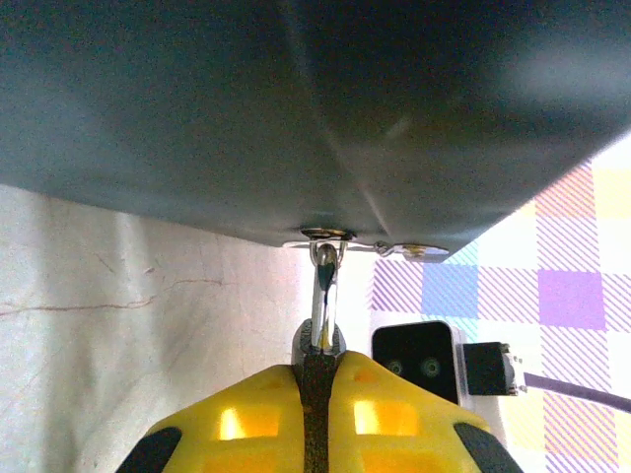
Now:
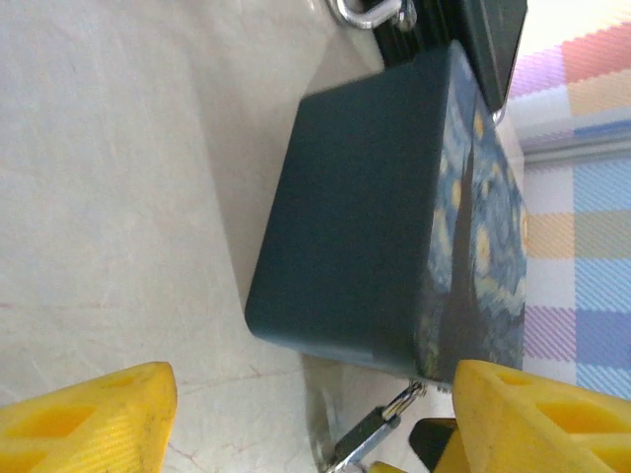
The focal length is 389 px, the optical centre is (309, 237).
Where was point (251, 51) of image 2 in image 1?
out of view
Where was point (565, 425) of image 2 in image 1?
on the gripper
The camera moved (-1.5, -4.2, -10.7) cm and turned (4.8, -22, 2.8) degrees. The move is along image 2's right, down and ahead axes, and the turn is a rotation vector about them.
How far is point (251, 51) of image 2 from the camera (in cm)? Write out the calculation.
Same point in image 1: out of view, so can't triangulate
Depth ≈ 16.6 cm
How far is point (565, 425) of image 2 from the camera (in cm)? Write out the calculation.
Same point in image 1: it moves with the camera, so can't triangulate
Depth ≈ 7.0 cm
